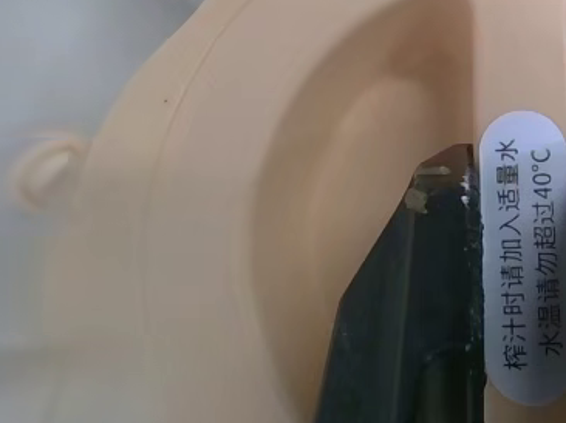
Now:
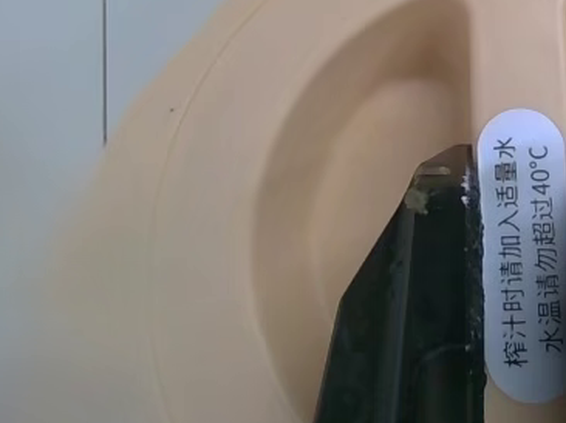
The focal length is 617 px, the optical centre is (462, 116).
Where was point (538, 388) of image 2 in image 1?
moved
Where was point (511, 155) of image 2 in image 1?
moved
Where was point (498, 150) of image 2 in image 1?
moved
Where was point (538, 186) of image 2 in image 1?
moved
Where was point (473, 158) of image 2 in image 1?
moved
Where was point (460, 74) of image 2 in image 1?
moved
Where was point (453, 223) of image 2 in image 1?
on the gripper
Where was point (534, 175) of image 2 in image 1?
moved
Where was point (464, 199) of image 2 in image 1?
on the gripper
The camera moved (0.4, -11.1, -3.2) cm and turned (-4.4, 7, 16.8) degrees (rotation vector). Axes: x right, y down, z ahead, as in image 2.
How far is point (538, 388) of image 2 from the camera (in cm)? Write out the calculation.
Match in image 1: it moved, so can't triangulate
Depth ~ 8.0 cm
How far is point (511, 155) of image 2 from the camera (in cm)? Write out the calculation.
Match in image 1: it moved, so can't triangulate
Depth ~ 9.0 cm
